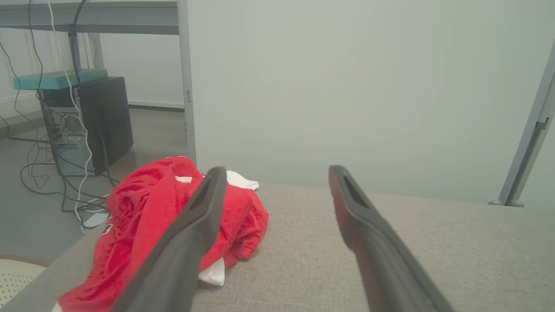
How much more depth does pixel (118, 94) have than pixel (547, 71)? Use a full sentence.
With pixel (547, 71) set to zero depth, pixel (118, 94) sits at 859 mm.
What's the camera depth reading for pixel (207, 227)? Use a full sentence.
The distance between the camera and pixel (207, 227) comes out to 79 mm.
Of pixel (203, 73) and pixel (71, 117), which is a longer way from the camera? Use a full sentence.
Checking pixel (203, 73) against pixel (71, 117), the farther from the camera turns out to be pixel (71, 117).
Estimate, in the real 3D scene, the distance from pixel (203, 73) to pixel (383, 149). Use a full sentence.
The straight-line distance between pixel (203, 73) and pixel (383, 149) is 549 mm.
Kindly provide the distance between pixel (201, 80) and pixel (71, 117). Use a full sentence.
The 3D distance between pixel (201, 80) and pixel (71, 117) comes to 797 mm.
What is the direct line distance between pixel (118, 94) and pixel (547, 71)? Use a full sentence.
Pixel (118, 94) and pixel (547, 71) sit about 1810 mm from each other.
